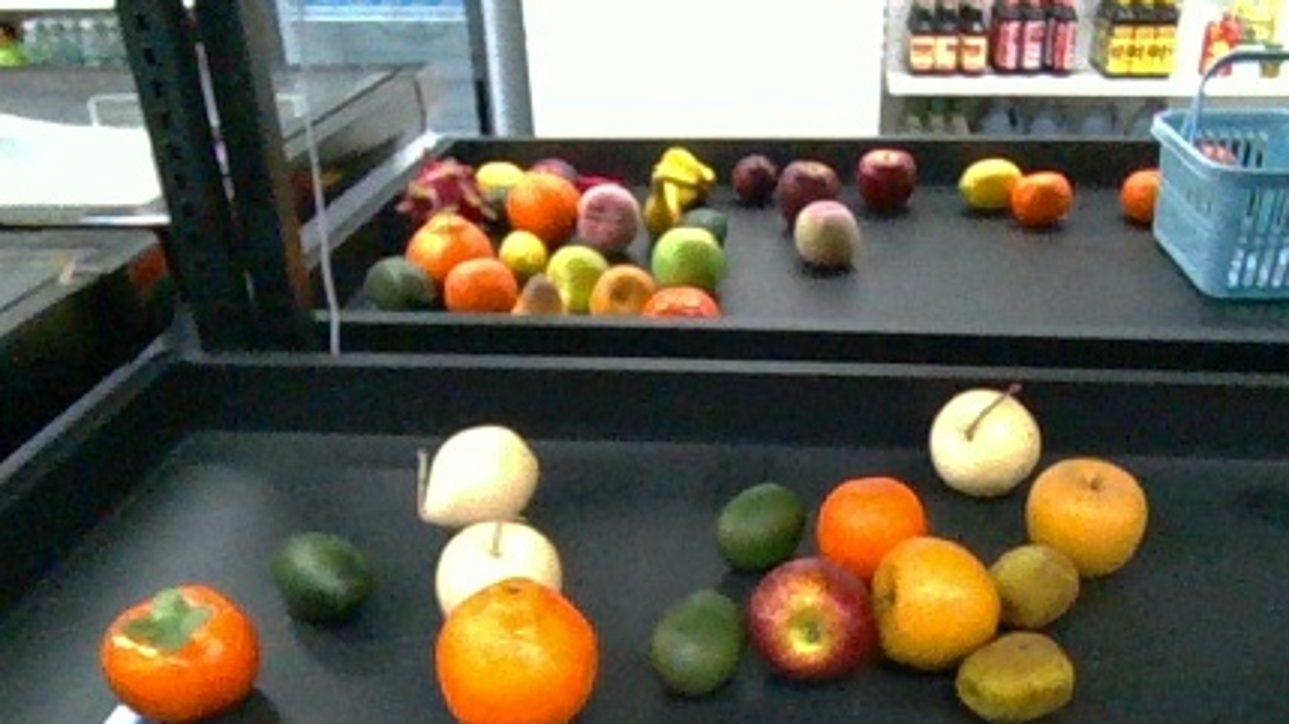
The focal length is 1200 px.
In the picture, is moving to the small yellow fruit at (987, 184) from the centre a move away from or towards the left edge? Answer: away from
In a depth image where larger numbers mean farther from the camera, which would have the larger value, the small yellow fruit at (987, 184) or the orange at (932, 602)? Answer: the small yellow fruit
